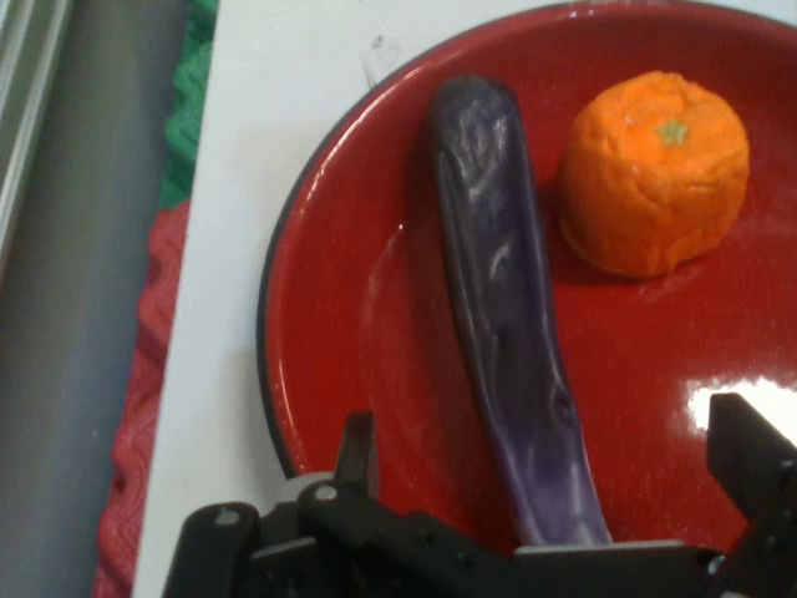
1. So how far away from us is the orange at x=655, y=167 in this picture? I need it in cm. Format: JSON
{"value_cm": 23.1}
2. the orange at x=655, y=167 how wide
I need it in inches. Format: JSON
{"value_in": 2.3}
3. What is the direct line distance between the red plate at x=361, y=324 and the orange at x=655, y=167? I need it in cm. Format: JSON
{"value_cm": 11.1}
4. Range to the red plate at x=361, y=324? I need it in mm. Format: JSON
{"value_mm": 270}
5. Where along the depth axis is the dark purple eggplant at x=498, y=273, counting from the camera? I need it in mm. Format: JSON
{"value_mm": 240}
